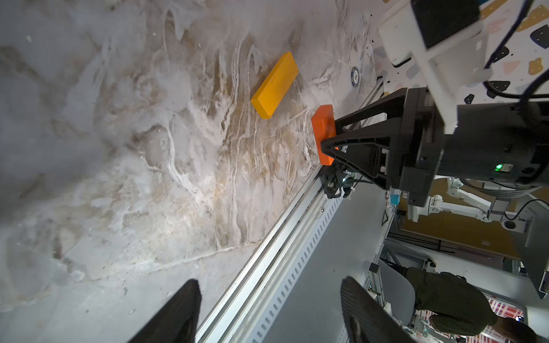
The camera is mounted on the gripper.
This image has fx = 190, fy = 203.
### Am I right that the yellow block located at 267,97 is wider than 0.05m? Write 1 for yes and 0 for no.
0

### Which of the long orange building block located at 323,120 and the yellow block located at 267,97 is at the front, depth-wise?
the long orange building block

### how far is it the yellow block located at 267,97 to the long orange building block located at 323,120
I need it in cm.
around 7.9cm

